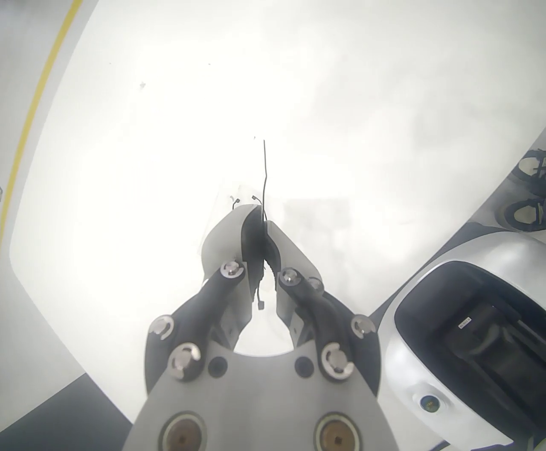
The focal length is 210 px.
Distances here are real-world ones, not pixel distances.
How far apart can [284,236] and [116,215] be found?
0.310 metres

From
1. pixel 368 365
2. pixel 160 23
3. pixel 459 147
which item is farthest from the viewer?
pixel 160 23

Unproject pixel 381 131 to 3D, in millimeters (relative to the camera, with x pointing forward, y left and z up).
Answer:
(203, -118, 96)

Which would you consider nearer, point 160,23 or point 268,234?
point 268,234

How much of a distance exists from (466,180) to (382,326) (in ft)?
1.836

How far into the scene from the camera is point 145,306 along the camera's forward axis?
315 mm

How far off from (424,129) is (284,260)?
0.205 m

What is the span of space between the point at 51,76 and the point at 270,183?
204.4 centimetres

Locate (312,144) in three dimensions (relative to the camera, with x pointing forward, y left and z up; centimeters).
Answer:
(22.2, -5.2, 8.8)

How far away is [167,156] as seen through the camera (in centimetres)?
27.4

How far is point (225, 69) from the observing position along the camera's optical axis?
239 mm

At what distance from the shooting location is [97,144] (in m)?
0.305

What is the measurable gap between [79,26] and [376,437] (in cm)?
212.1

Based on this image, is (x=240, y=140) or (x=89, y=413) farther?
(x=89, y=413)

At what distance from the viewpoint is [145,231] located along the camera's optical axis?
29.8cm

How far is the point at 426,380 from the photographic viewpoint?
491mm

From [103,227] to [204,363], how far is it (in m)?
0.359

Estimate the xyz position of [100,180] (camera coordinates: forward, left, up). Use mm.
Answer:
(312, 262, 72)

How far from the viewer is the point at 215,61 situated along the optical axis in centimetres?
24.1

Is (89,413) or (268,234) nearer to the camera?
(268,234)

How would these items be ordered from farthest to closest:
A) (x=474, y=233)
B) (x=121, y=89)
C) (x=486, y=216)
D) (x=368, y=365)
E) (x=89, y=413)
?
1. (x=89, y=413)
2. (x=486, y=216)
3. (x=474, y=233)
4. (x=121, y=89)
5. (x=368, y=365)

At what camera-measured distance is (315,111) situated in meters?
0.217

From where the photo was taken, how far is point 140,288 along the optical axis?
0.314 metres
